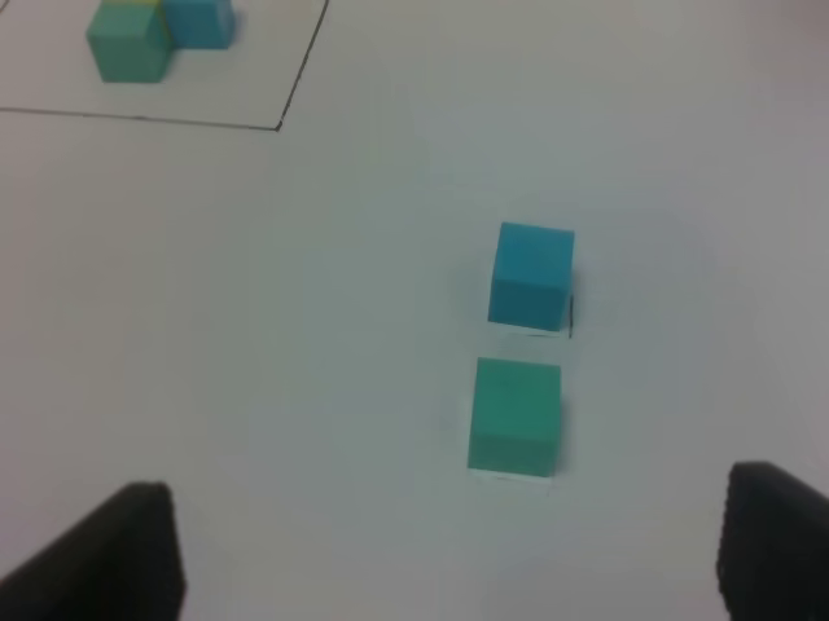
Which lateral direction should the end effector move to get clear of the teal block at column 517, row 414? Left.
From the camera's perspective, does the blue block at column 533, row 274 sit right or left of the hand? Right.
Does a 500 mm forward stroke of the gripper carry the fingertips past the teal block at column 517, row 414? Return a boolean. True
